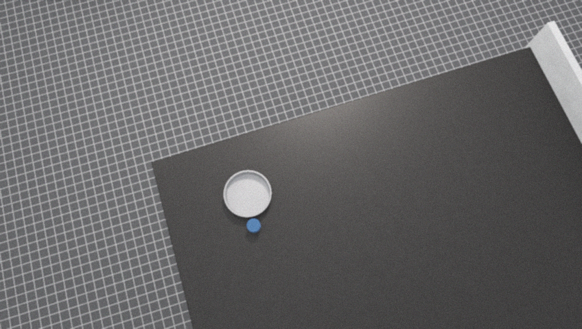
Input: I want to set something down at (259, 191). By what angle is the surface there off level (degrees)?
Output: 0
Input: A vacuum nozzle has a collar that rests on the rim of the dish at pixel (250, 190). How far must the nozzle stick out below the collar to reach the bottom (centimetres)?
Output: 1.6
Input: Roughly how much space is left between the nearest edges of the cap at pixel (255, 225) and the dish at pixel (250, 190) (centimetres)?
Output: 0.7
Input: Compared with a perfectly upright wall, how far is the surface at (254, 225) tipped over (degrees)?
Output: 90
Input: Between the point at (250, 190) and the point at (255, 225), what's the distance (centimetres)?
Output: 9.8
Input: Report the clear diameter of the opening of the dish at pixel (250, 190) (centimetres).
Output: 11.8
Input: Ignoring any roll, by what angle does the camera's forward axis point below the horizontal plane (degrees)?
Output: 74
